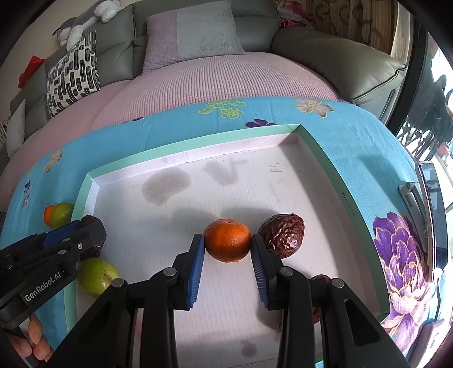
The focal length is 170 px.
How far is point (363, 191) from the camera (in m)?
0.164
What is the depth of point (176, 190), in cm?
18.7
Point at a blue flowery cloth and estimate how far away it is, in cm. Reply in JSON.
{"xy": [371, 162], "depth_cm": 18.7}
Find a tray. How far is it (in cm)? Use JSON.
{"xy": [153, 198], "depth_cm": 18.4}
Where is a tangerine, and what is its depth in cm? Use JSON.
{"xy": [227, 237], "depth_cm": 11.3}
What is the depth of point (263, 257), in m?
0.088
